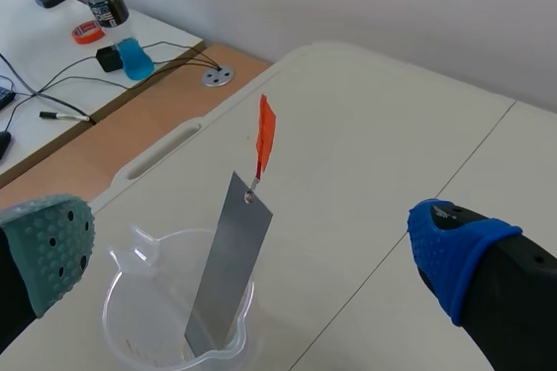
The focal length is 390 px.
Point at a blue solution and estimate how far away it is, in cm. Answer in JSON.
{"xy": [137, 61], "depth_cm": 90.1}
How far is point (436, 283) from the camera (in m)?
0.10
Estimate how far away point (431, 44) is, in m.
0.59
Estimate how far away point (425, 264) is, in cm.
10.4
